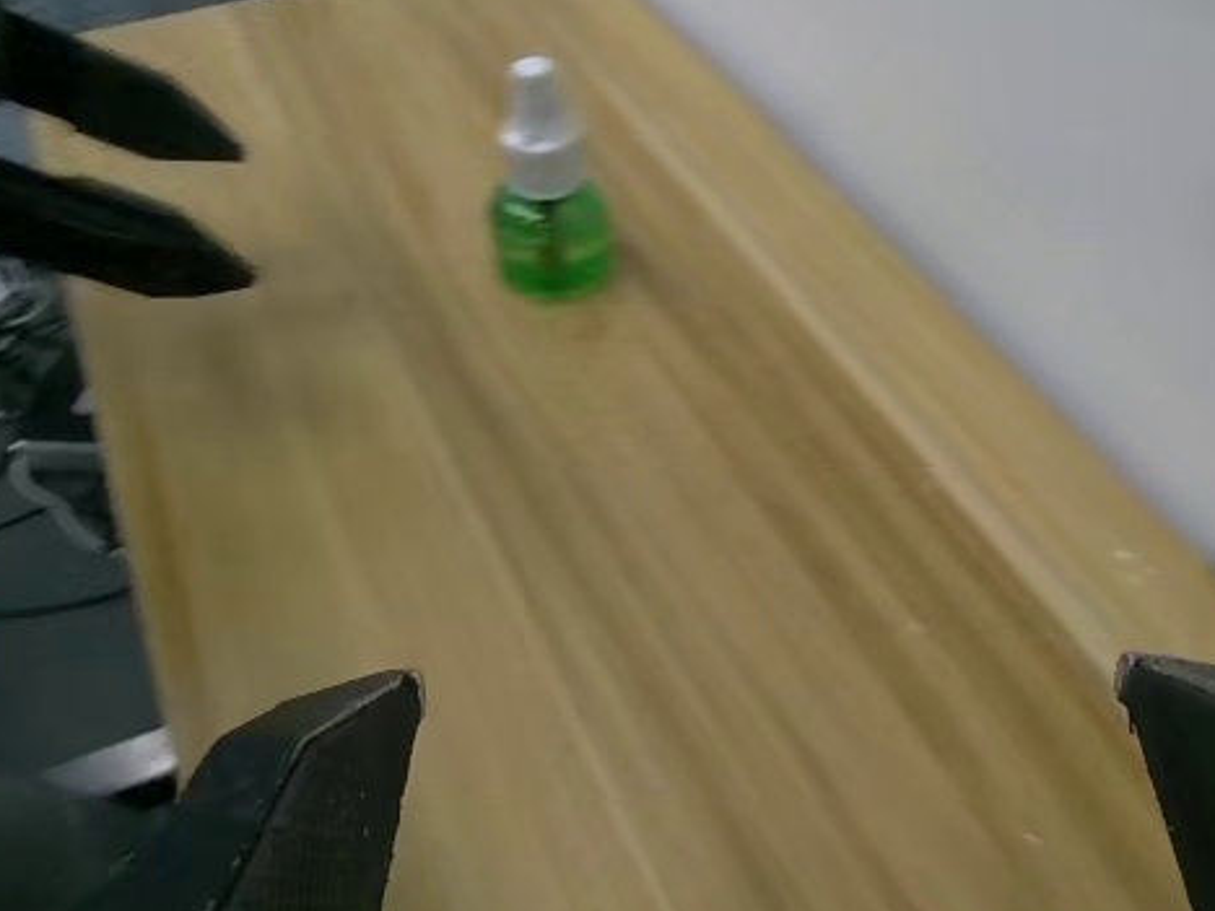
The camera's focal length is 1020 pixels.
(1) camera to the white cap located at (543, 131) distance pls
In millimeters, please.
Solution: around 327 mm
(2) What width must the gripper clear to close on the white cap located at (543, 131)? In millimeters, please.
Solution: around 25 mm
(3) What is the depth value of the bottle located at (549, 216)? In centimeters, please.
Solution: around 35 cm
